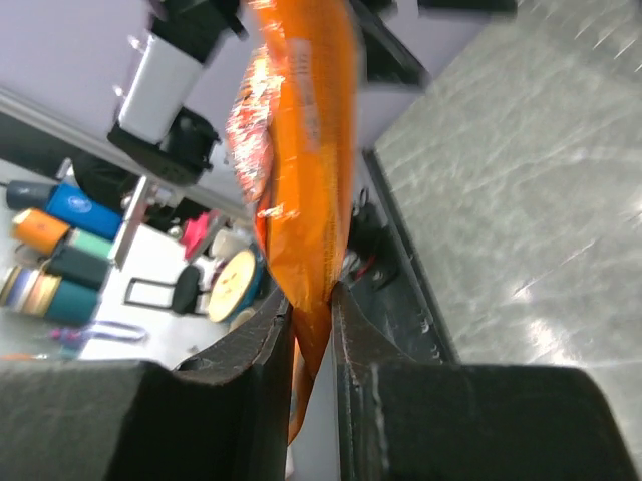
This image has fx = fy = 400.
Is the camera more than 10 inches away from pixel x=564, y=265? Write 1 for yes and 0 for no.
Answer: 1
Give the depth of pixel x=407, y=226 relative to the camera. Answer in inches.
Answer: 27.5
How far does pixel x=90, y=231 lie from the point of view of this shot in inches?
Answer: 111.1
Pixel x=430, y=266 from pixel x=564, y=265, distance in inches?
Answer: 7.8
Could you tell me how far apart pixel x=104, y=82 and pixel x=407, y=226 really are in inches?
Answer: 23.7
Is pixel x=520, y=303 more distant from the camera than 10 inches? Write 1 for yes and 0 for no.
Answer: 1
